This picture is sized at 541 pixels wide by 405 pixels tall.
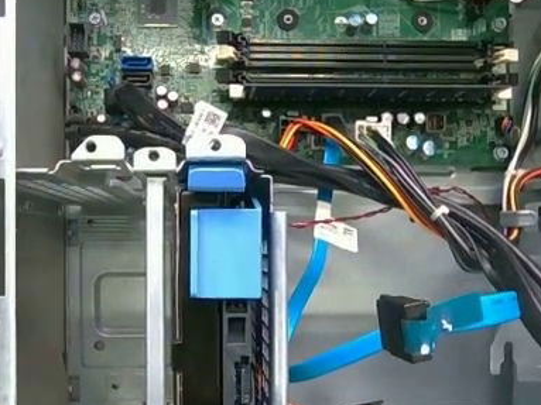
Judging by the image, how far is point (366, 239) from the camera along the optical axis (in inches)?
13.17

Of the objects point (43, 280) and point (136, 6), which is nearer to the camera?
point (43, 280)

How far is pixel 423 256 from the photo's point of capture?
338 mm

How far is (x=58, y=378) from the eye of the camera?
0.277 m

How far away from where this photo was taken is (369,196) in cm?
26.6

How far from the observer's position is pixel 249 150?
0.241 meters

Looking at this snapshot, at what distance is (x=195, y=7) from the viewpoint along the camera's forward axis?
0.313m

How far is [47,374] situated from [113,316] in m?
0.061

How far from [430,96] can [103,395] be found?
24.4cm

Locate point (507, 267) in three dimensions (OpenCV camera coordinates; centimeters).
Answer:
(9.8, 2.7, 23.9)

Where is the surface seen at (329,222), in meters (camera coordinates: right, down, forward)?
(0.027, 0.009, 0.264)

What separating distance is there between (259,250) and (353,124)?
159 mm

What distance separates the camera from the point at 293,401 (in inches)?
12.73

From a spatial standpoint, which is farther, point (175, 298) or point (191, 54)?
point (191, 54)

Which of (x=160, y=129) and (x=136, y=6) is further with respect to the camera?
(x=136, y=6)

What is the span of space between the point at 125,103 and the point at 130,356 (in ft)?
0.474

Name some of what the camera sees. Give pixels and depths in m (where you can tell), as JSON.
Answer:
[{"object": "loose blue SATA cable", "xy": [435, 321]}, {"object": "disk", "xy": [226, 257], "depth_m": 0.164}]

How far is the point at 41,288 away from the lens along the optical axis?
25.6 cm
